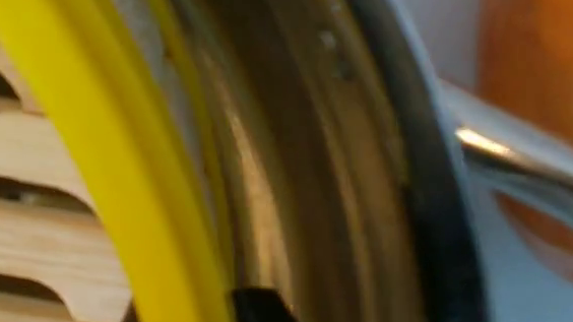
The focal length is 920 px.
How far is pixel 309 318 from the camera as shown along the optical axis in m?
0.113

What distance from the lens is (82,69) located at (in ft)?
0.218

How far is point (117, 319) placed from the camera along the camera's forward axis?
0.123 m

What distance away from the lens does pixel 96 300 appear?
12.2cm

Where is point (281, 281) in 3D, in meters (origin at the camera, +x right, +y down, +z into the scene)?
(-0.001, 0.015, 0.113)

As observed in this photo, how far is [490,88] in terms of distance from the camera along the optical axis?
0.151 m

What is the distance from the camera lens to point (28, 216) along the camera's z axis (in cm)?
11.8

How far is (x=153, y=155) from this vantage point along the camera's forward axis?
72 millimetres

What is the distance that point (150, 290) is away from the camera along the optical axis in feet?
0.250

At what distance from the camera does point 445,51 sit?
0.557ft

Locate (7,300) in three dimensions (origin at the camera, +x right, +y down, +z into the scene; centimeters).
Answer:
(-3.8, 1.9, 12.3)

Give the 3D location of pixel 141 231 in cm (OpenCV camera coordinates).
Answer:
(-1.2, 0.6, 7.4)

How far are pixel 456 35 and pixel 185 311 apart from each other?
10.5 centimetres
